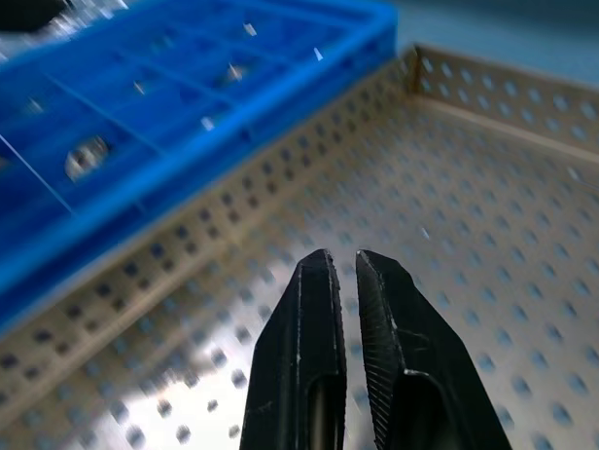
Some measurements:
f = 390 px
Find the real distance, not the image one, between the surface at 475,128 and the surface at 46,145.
32.1cm.
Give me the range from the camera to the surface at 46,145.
29.4cm.
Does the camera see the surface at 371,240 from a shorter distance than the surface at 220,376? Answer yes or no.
No.
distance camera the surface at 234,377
17.7cm.
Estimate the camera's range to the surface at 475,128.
26.9cm.
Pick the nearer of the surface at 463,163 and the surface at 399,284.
The surface at 399,284.
